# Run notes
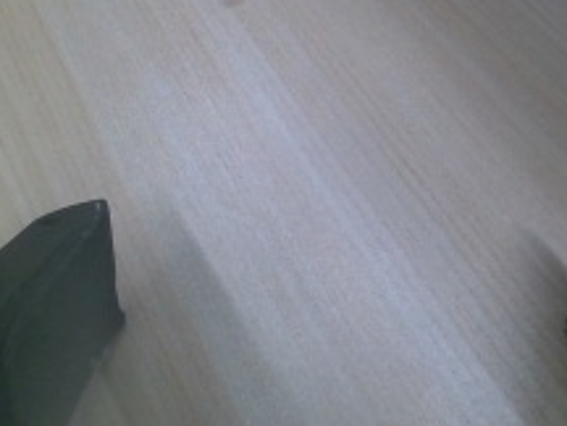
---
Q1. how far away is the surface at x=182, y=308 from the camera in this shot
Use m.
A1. 0.103

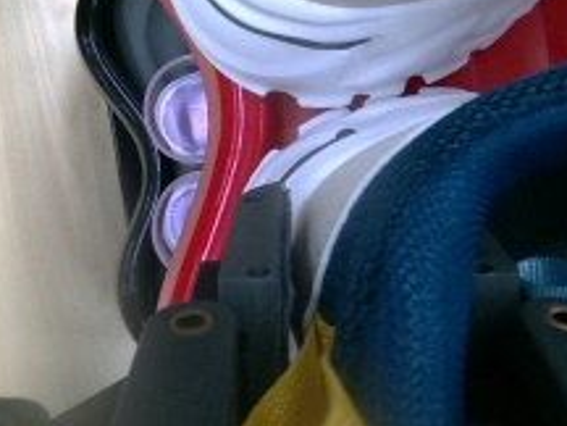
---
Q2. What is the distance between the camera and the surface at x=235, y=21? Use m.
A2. 0.123

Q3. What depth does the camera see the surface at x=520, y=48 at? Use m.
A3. 0.138

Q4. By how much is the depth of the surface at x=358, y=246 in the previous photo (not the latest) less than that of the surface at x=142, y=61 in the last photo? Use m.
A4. 0.254

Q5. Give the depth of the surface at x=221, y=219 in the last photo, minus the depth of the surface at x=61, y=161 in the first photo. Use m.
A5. 0.038

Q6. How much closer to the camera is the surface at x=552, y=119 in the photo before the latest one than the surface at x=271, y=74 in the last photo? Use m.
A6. 0.020

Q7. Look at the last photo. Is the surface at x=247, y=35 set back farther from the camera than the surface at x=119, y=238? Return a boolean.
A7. false

